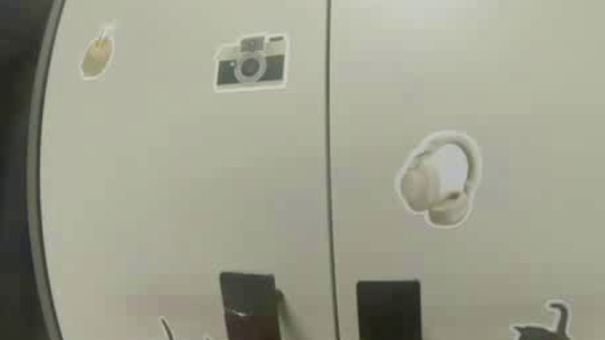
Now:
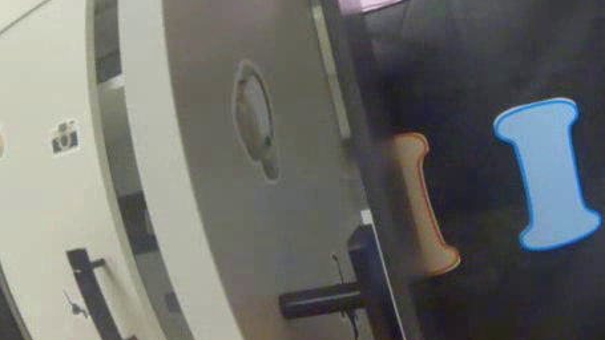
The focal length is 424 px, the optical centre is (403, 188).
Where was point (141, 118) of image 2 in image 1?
moved
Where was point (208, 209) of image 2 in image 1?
moved
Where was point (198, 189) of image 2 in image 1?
moved
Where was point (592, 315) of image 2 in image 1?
out of view
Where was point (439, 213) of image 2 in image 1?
out of view
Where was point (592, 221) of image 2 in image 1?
out of view
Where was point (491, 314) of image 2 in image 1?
out of view
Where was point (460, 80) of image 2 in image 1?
out of view
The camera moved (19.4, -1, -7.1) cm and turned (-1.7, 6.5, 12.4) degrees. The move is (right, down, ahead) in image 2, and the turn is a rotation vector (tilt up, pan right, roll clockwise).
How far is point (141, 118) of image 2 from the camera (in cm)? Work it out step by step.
In image 1: it moved, so can't triangulate
Depth by eye ≈ 8.9 cm
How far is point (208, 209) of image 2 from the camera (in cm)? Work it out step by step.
In image 1: it moved, so can't triangulate
Depth by eye ≈ 9.6 cm
